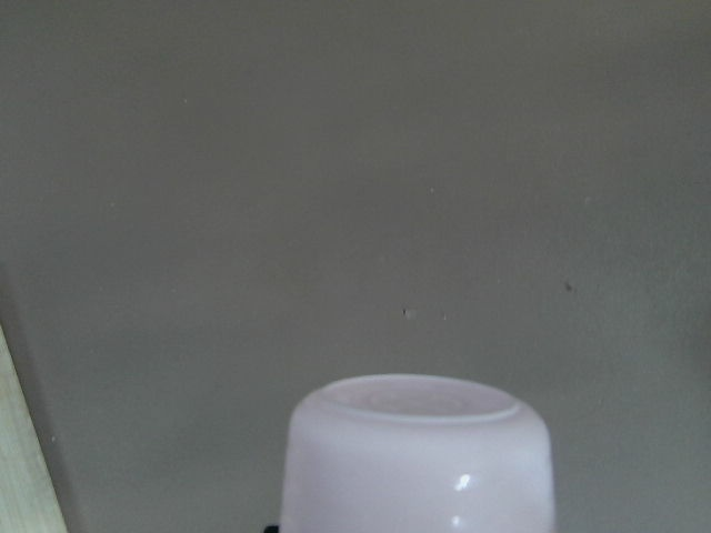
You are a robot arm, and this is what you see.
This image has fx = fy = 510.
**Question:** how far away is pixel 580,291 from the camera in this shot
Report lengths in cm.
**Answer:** About 29.5 cm from the camera.

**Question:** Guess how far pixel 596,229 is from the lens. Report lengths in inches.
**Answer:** Roughly 11.6 in from the viewpoint.

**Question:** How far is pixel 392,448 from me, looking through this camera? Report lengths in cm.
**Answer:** 8.8 cm, roughly.

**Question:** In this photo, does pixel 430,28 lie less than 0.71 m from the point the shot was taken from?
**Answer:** yes

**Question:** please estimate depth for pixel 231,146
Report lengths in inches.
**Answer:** 12.2 in, roughly.

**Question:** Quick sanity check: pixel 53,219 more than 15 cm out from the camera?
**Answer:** yes

